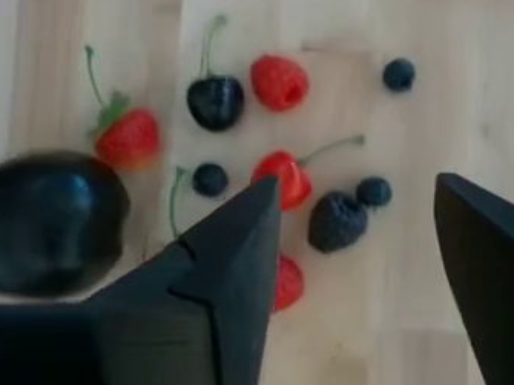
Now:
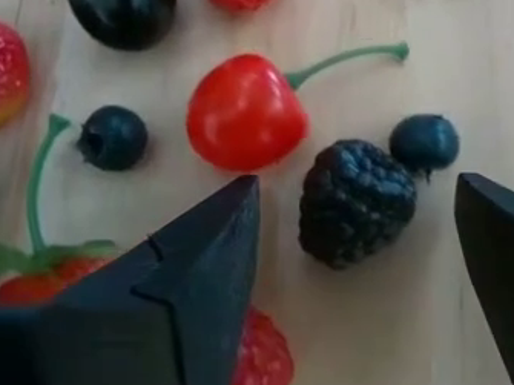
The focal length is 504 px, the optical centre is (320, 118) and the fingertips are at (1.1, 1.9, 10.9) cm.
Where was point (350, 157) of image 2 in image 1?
[336, 204]
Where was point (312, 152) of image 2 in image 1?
[315, 198]
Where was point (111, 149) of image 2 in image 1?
[211, 188]
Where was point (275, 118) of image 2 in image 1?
[295, 187]
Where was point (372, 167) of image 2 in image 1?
[346, 210]
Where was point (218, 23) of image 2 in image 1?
[265, 114]
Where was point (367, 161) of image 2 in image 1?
[344, 207]
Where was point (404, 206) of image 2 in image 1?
[361, 229]
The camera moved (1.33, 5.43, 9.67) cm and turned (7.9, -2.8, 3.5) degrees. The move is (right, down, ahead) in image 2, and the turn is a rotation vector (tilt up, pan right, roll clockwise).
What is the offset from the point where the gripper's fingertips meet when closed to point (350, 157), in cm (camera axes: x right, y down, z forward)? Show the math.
In image 1: (336, 204)
Lens distortion: small
Corrected for the turn = (336, 204) rotated by (-7.9, 2.8, -3.5) degrees = (369, 276)
Shift in y = 276 - 157 = 119 px
Pixels from centre = 276 - 118 = 158 px
Depth = (focal length * move down - pixels from centre * move ahead) / shift = (504 * 5.43 - 158 * 9.67) / 119 = (2736.72 - 1527.86) / 119 = 1208.86 / 119 = 10.2 cm
Right of the camera = (x - centre x) * depth / focal length = (350 - 320) * 10.2 / 504 = 0.6 cm
Down from the camera = (y - centre y) * depth / focal length = (157 - 118) * 10.2 / 504 = 0.8 cm
Offset = (right, down, depth) - fingertips = (0.6, 0.8, 10.2) - (1.1, 1.9, 10.9) = (-0.5, -1.1, -0.7) cm
If I closed now, would that point be between the fingertips? maybe
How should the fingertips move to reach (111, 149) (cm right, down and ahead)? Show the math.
In image 1: (211, 188)
Lens distortion: small
Corrected for the turn = (211, 188) rotated by (-7.9, 2.8, -3.5) degrees = (240, 266)
Shift in x = 240 - 111 = 129 px
Pixels from centre = 240 - 320 = -80 px
Depth = (focal length * move right - pixels from centre * move ahead) / shift = (504 * 1.33 - (-80) * 9.67) / 129 = (670.32 - (-773.6)) / 129 = 1443.92 / 129 = 11.2 cm
Right of the camera = (x - centre x) * depth / focal length = (111 - 320) * 11.2 / 504 = -4.6 cm
Down from the camera = (y - centre y) * depth / focal length = (149 - 118) * 11.2 / 504 = 0.7 cm
Offset = (right, down, depth) - fingertips = (-4.6, 0.7, 11.2) - (1.1, 1.9, 10.9) = (-5.7, -1.2, 0.3) cm
If I closed now, would that point be between the fingertips? no
